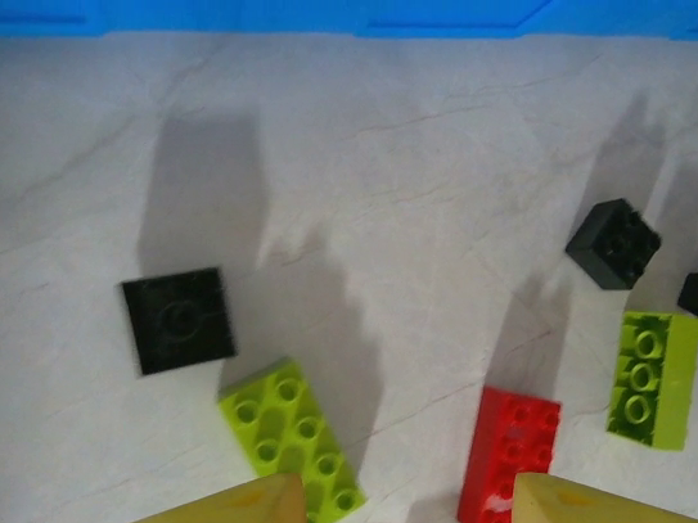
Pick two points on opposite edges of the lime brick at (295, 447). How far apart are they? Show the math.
True span ~ 3.1 cm
Edge pixels: (254, 470), (330, 429)
Apparent span = sqrt((330 - 254)**2 + (470 - 429)**2) = 86 px
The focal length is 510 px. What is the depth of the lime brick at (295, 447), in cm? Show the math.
Depth = focal length * true span / apparent span = 510 * 3.1 / 86 = 18.4 cm
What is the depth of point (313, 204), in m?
0.20
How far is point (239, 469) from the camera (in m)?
0.20
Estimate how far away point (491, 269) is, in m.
0.23
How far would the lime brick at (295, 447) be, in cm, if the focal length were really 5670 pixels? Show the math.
Depth = focal length * true span / apparent span = 5670 * 3.1 / 86 = 204.4 cm
